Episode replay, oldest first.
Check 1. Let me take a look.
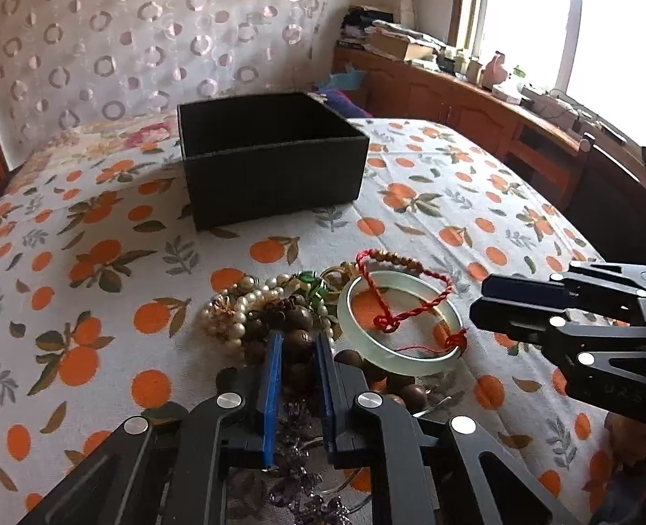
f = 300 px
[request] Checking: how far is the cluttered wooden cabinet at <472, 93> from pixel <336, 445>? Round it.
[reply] 153 cm
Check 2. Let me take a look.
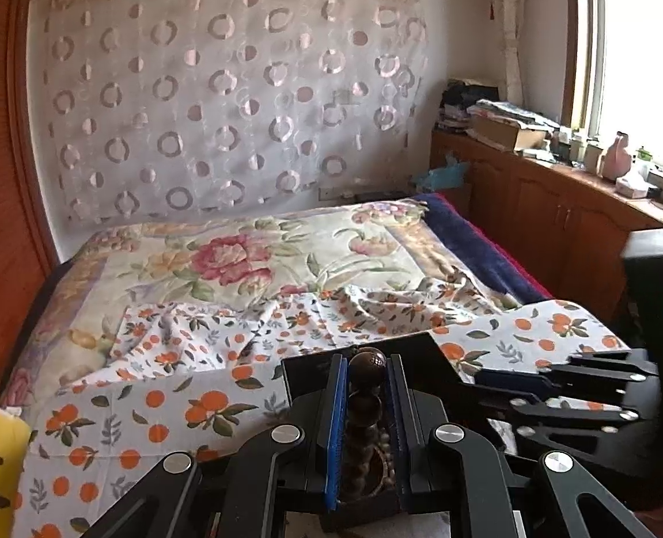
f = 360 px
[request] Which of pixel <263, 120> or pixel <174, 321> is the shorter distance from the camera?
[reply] pixel <174, 321>
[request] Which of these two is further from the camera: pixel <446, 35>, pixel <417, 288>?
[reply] pixel <446, 35>
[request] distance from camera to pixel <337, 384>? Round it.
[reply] 10 cm
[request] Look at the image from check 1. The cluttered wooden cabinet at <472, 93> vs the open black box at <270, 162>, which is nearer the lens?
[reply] the open black box
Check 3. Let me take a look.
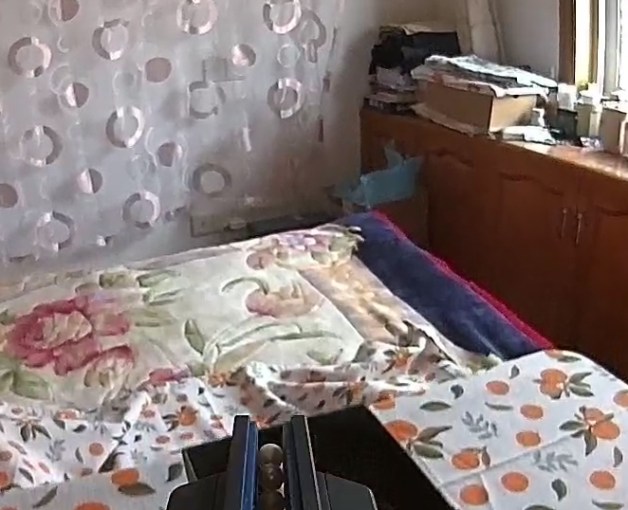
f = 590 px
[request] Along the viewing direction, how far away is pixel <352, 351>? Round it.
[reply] 105 cm
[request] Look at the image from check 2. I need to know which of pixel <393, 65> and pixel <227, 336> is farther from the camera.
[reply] pixel <393, 65>
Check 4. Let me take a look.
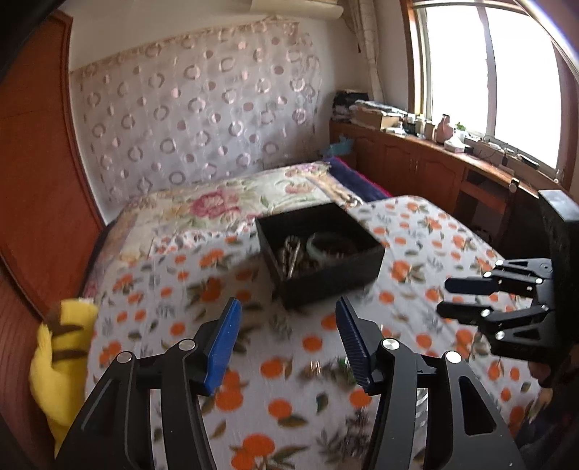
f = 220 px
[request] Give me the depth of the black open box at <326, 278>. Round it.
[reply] 23 cm
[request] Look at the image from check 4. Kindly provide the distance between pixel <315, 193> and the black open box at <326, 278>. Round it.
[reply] 92 cm
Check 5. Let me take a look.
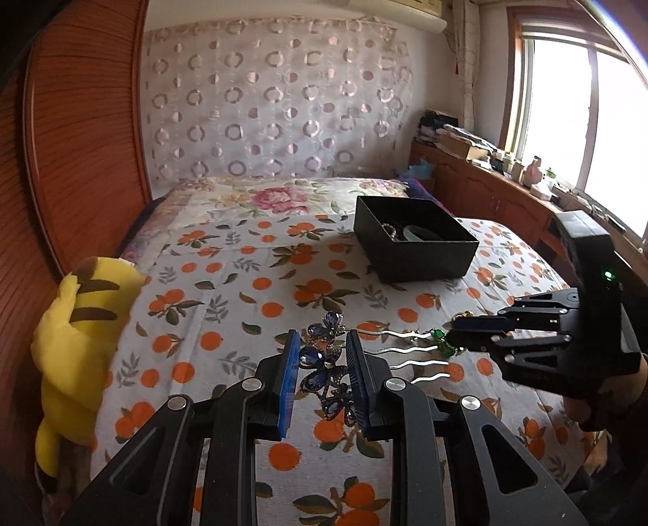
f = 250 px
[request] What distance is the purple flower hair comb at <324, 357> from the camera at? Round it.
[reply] 12 cm
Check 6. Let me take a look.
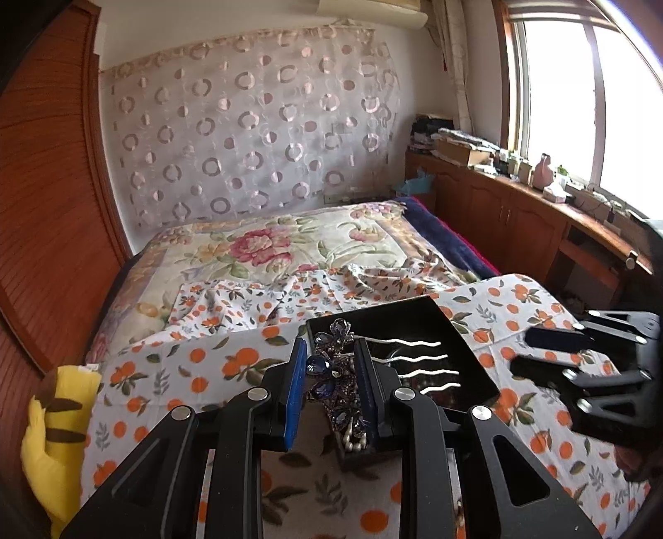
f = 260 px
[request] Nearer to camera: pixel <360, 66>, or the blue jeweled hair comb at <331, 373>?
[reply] the blue jeweled hair comb at <331, 373>
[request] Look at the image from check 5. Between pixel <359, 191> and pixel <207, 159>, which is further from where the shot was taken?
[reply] pixel <207, 159>
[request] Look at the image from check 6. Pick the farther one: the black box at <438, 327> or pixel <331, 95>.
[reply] pixel <331, 95>
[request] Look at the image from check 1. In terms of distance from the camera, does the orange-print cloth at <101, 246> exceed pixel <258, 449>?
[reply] yes
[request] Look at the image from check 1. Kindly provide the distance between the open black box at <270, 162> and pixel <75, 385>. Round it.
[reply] 17 cm
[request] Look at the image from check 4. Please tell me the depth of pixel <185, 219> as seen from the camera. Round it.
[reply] 99 cm
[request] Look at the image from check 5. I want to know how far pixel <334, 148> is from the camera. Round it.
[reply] 196 cm
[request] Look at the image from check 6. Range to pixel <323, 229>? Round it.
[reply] 113 cm
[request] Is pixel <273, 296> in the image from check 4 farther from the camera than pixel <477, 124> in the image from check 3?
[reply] no
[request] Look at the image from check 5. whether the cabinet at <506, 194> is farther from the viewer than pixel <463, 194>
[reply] no
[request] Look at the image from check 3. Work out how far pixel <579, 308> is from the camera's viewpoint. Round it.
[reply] 157 cm
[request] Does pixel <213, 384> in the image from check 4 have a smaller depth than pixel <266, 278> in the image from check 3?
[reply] yes
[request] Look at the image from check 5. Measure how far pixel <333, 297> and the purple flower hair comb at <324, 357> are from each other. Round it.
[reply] 13 cm
